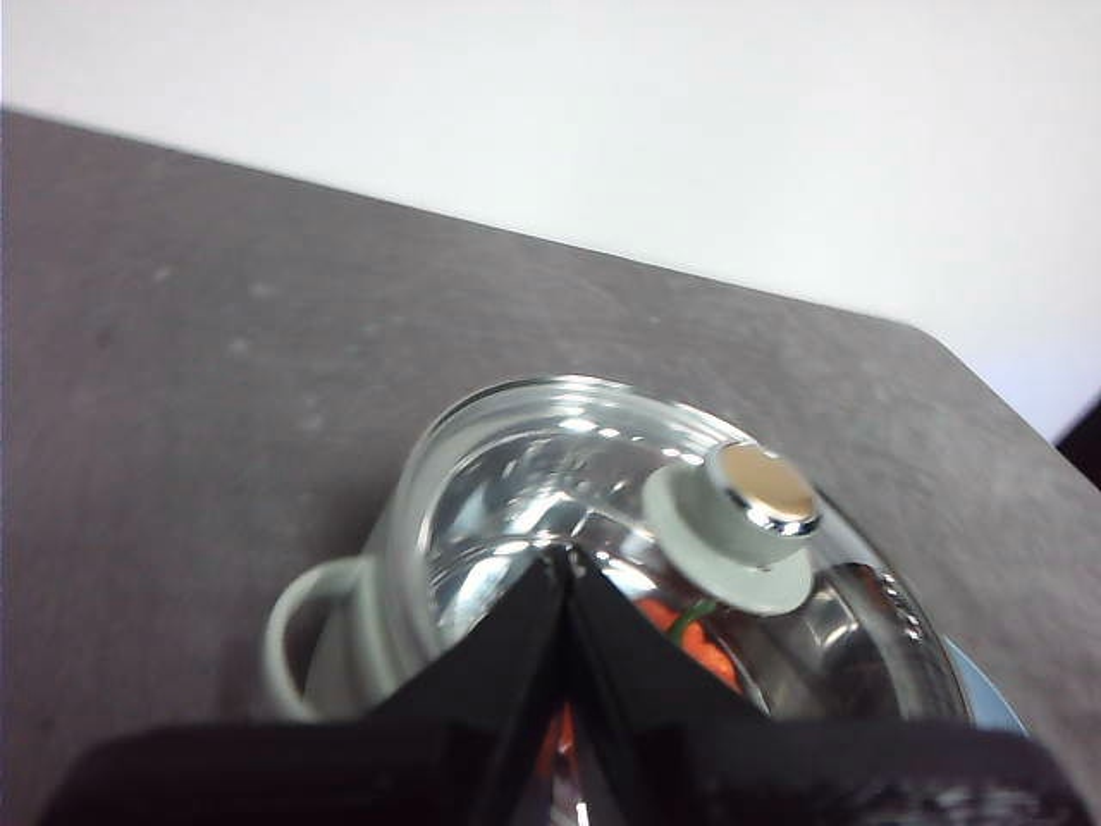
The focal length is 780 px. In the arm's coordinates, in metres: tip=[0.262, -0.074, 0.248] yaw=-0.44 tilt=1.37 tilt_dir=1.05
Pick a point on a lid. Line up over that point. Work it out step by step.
Lid: at (568, 482)
Going straight down, the gripper lands: below the picture
Error right in the picture ≈ 0.056 m
Error up in the picture ≈ 0.205 m
Picture right, in the arm's axes = (cos(yaw), sin(yaw)) = (cos(-0.44), sin(-0.44)) = (0.905, -0.426)
Picture up, in the arm's axes = (-sin(yaw), cos(yaw)) = (0.426, 0.905)
Move = error right * picture right + error up * picture up = 0.056 * (0.905, -0.426) + 0.205 * (0.426, 0.905) = (0.138, 0.162) m
Goal = tip + move = (0.262, -0.074) + (0.138, 0.162) = (0.400, 0.088) m
Distance to move = sqrt(0.138^2 + 0.162^2) = 0.213 m
Lined up already (within 0.02 m)? 0.213 >= 0.02, so no
